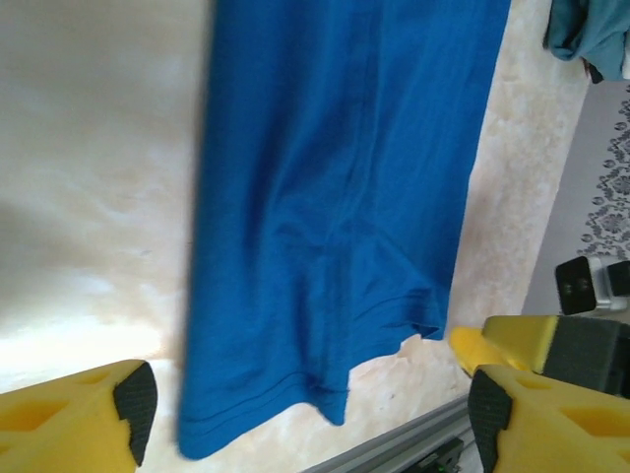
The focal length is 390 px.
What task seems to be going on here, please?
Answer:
It looks like a gripper is being used to handle or fold cloth laid out on a surface.
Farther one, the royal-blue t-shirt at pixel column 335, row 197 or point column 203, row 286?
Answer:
the royal-blue t-shirt at pixel column 335, row 197
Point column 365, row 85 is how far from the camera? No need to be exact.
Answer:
18 cm
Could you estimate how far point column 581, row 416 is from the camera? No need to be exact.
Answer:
7 cm
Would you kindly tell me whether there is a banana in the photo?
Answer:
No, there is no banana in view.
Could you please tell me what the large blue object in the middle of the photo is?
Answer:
It is a piece of blue fabric that looks like a garment.
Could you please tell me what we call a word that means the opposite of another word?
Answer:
A word with the opposite meaning is called an antonym.
